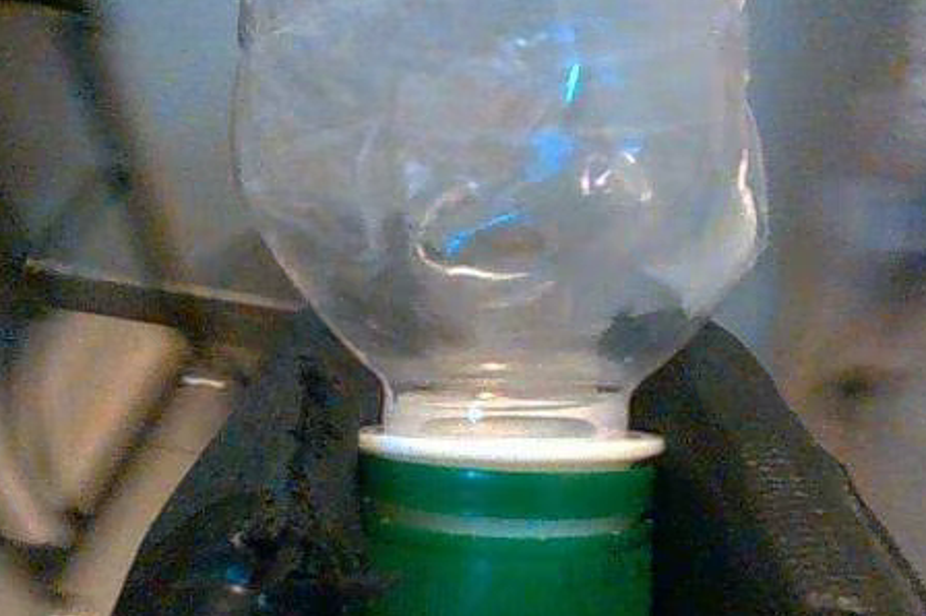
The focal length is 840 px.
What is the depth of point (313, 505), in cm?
6.3
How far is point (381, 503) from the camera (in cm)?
6.9
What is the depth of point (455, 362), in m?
0.07
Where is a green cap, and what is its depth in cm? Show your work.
Location: (515, 602)
Edges: (381, 578), (650, 586)
Span in the image = sqrt((650 - 381)^2 + (586 - 578)^2) = 269 px
Physical span ≈ 2.2 cm
Distance = focal length * physical span / span in the image = 840 * 2.2 / 269 = 6.9 cm
